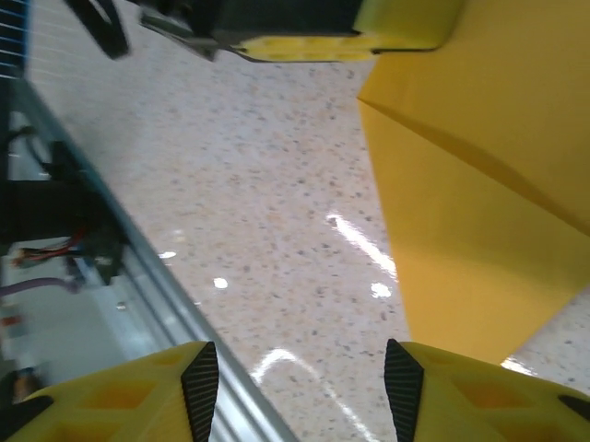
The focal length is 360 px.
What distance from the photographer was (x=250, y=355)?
0.241 meters

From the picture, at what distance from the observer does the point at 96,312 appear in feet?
1.373

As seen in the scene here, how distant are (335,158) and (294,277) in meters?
0.072

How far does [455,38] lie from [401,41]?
0.111 feet

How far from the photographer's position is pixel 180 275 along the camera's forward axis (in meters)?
0.291

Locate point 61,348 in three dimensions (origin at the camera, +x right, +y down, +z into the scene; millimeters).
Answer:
(-347, 183, 527)

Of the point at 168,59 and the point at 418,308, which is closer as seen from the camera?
the point at 418,308

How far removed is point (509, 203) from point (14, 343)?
92.5 centimetres

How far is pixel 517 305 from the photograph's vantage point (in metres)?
0.129

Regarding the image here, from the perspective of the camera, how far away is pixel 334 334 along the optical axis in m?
0.193

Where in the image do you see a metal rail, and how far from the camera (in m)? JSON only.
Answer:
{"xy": [138, 285], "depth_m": 0.341}

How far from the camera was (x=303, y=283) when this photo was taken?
205 mm

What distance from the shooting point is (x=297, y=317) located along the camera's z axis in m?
0.210

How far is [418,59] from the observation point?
128 mm

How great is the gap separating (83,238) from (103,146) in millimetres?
104

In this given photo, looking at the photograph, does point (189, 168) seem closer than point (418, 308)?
No

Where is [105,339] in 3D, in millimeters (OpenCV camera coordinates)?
(-218, 131, 409)
